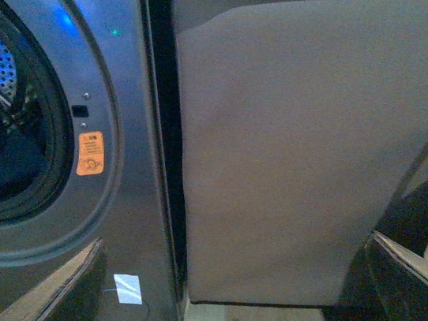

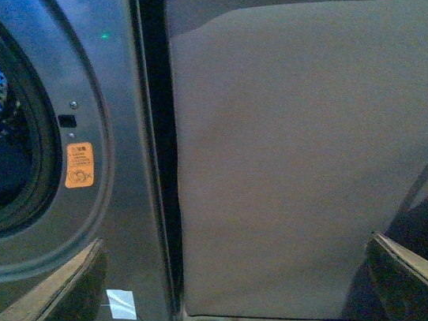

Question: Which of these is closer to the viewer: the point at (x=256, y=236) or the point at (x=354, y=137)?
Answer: The point at (x=354, y=137).

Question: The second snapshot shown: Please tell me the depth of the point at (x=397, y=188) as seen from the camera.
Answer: Approx. 355 millimeters.

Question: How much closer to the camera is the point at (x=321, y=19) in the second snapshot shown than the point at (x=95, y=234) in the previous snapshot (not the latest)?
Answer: 155 millimeters.

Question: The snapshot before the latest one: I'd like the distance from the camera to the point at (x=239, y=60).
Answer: Approx. 310 millimeters.

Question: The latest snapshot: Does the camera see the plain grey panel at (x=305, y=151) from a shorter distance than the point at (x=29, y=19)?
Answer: Nope.

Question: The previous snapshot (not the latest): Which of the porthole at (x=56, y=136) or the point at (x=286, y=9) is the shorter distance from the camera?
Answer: The point at (x=286, y=9).

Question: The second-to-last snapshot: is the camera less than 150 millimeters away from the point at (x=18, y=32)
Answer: Nope.

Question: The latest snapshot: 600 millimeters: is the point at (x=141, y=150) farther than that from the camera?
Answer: Nope.

